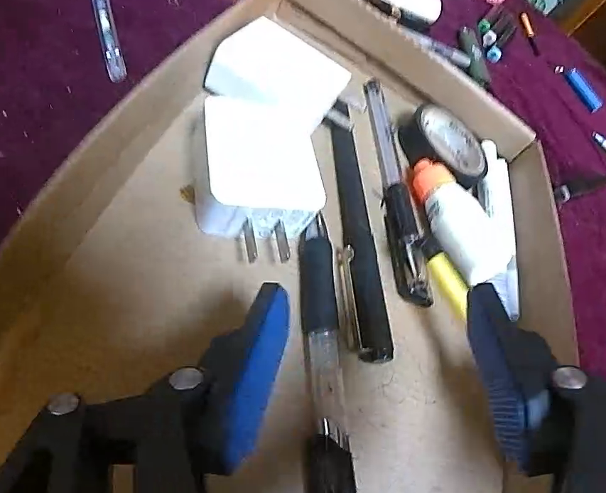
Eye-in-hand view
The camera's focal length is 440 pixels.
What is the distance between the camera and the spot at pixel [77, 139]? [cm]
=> 16.2 cm
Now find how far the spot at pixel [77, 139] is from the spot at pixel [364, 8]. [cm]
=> 18.6 cm
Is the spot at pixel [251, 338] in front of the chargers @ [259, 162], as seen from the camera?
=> yes
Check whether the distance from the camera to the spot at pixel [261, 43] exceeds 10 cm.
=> yes
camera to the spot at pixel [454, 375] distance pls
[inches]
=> 7.2 in
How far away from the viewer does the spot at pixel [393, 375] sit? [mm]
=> 170 mm
